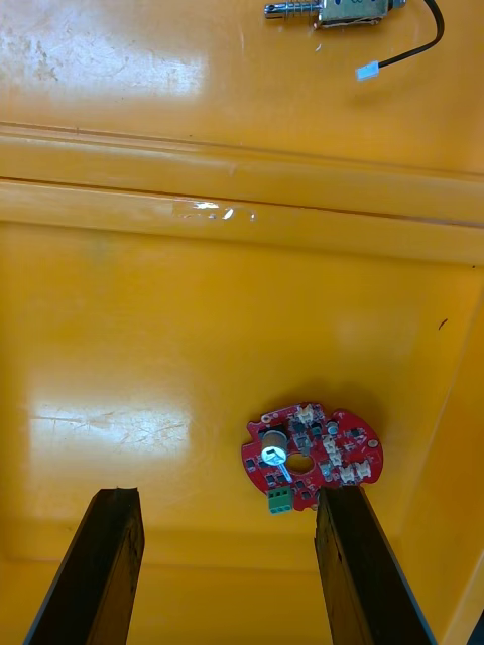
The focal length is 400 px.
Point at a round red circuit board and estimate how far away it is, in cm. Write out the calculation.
Position in the image: (342, 446)
Opposite edges: (250, 478), (369, 426)
Span in pixels = sqrt((369 - 250)^2 + (478 - 426)^2) = 130 px
Physical span: about 8.9 cm
Depth = focal length * physical span / span in pixels = 400 * 8.9 / 130 = 27.4 cm
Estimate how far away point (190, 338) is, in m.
0.238
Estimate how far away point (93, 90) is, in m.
0.190
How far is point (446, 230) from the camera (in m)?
0.153
